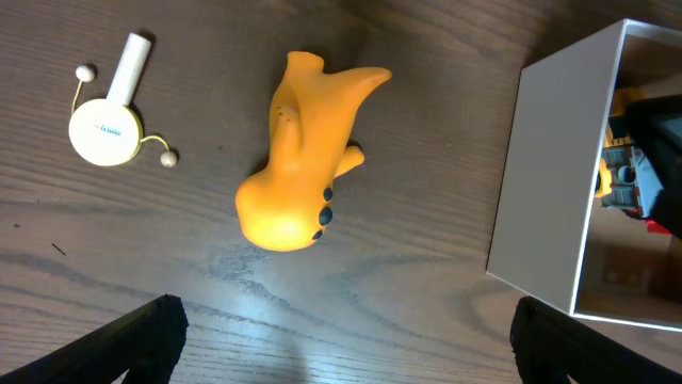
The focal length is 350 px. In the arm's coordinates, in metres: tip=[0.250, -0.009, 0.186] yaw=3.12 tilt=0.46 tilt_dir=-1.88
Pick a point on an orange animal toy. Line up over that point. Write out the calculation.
Orange animal toy: pixel (285, 193)
Where the gripper would land: (313, 239)
Gap right in the picture: about -0.019 m
Gap up in the picture: about 0.031 m
Picture right, in the arm's axes = (cos(yaw), sin(yaw)) = (cos(3.12), sin(3.12)) = (-1.000, 0.022)
Picture up, in the arm's axes = (-sin(yaw), cos(yaw)) = (-0.022, -1.000)
Move = gap right * picture right + gap up * picture up = -0.019 * (-1.000, 0.022) + 0.031 * (-0.022, -1.000) = (0.018, -0.031) m
New position = tip + move = (0.250, -0.009) + (0.018, -0.031) = (0.268, -0.040) m
Length of the move = sqrt(0.018^2 + (-0.031)^2) = 0.036 m
Lined up before the move (within 0.02 m)? 0.036 >= 0.02, so no
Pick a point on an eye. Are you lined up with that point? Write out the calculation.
Eye: pixel (325, 213)
Where the gripper would land: (313, 239)
Gap right in the picture: about 0.008 m
Gap up in the picture: about 0.017 m
Picture right, in the arm's axes = (cos(yaw), sin(yaw)) = (cos(3.12), sin(3.12)) = (-1.000, 0.022)
Picture up, in the arm's axes = (-sin(yaw), cos(yaw)) = (-0.022, -1.000)
Move = gap right * picture right + gap up * picture up = 0.008 * (-1.000, 0.022) + 0.017 * (-0.022, -1.000) = (-0.008, -0.017) m
New position = tip + move = (0.250, -0.009) + (-0.008, -0.017) = (0.242, -0.026) m
Length of the move = sqrt((-0.008)^2 + (-0.017)^2) = 0.019 m
Lined up (within 0.02 m)? 0.019 < 0.02, so yes
